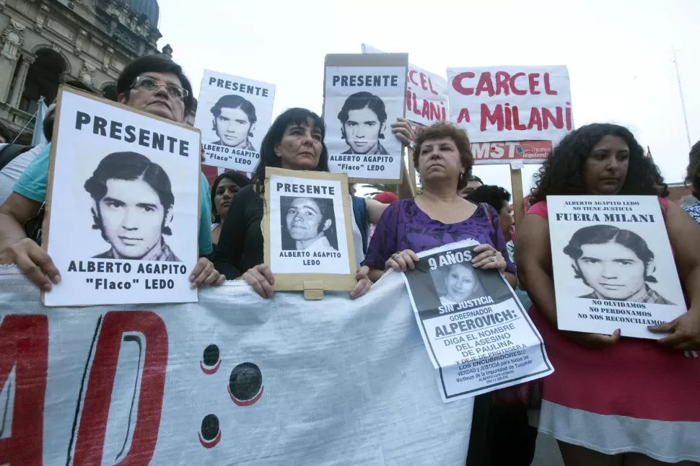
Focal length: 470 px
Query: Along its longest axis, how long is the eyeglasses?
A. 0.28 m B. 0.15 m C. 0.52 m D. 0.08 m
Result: B. 0.15 m
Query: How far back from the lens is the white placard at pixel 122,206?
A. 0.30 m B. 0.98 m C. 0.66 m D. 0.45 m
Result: B. 0.98 m
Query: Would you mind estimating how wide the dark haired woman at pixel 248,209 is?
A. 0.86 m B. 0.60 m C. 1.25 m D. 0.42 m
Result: D. 0.42 m
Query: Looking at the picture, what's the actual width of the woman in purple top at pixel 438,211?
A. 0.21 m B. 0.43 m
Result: B. 0.43 m
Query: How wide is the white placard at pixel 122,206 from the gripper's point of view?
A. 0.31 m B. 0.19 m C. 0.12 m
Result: A. 0.31 m
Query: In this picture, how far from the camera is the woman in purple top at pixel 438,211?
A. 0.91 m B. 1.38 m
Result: B. 1.38 m
